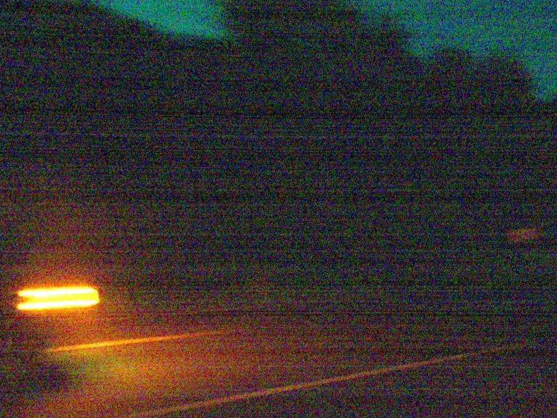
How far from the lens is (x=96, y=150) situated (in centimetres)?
2153

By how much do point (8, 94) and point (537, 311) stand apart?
1777cm

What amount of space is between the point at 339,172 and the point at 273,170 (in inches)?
177

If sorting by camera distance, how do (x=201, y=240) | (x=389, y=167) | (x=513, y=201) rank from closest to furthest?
(x=201, y=240)
(x=389, y=167)
(x=513, y=201)

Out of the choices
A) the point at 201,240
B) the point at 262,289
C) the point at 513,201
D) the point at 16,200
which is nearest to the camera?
the point at 262,289

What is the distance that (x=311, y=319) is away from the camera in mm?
11365

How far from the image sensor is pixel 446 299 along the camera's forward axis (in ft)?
49.0

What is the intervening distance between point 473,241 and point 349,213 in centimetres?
687

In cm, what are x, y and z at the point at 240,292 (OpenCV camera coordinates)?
(-94, 207, 1506)

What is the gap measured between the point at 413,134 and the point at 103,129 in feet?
54.7

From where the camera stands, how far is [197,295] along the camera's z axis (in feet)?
47.4

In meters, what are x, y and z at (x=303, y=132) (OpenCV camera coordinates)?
(1.24, -3.52, 28.02)

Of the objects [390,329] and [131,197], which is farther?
[131,197]

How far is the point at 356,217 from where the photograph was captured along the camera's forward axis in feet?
80.9

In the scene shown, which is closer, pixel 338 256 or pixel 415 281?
pixel 415 281

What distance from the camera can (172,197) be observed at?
21161mm

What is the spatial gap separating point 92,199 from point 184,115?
7.25 m

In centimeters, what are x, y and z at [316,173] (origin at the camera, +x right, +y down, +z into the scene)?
(186, -161, 2784)

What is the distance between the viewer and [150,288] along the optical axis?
1409cm

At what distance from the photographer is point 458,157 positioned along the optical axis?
1218 inches

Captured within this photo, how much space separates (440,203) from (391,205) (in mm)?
2521

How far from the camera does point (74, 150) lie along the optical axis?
845 inches

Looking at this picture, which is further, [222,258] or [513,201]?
[513,201]
